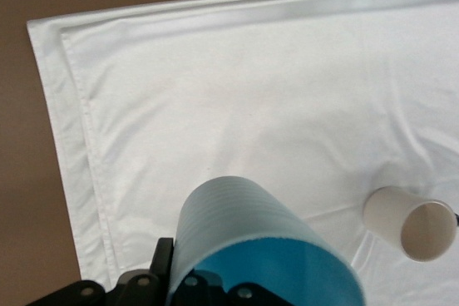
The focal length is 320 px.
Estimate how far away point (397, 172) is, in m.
0.534
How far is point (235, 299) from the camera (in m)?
0.107
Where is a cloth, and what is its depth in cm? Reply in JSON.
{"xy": [318, 94], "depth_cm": 49.5}
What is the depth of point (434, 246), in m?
0.475
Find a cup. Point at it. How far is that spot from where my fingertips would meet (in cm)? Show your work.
Where the fingertips would meet: at (175, 266), depth ≈ 16.4 cm
Cup: at (417, 224), depth ≈ 51.3 cm
Ahead = object depth − fingertip depth = 51.3 − 16.4 = 34.9 cm
Right of the fingertips ≈ 36.8 cm
Down from the fingertips ≈ 6.6 cm
Straight-line distance = √(ahead² + right² + down²) = √(34.9² + 36.8² + 6.6²) = 51.1 cm
